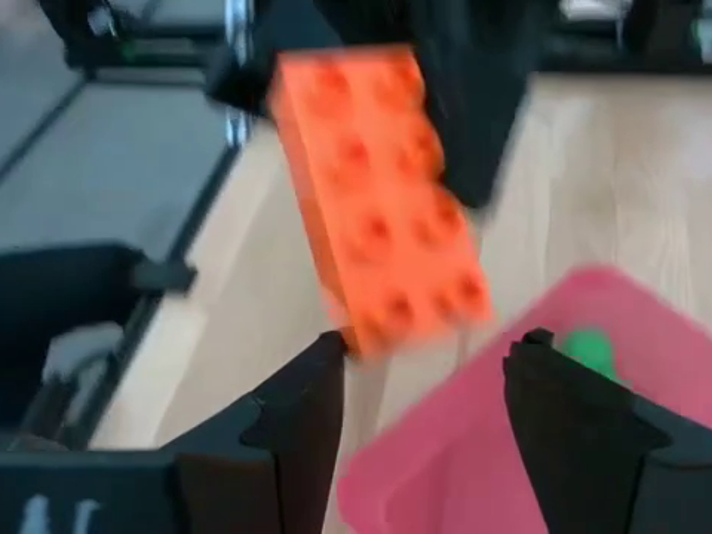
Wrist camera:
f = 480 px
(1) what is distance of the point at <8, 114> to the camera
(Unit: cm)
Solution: 209.8
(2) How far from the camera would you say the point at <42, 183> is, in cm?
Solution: 178.8
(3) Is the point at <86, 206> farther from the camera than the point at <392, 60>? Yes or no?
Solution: yes
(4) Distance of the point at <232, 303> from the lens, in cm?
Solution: 34.2
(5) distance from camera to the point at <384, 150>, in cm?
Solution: 10.3
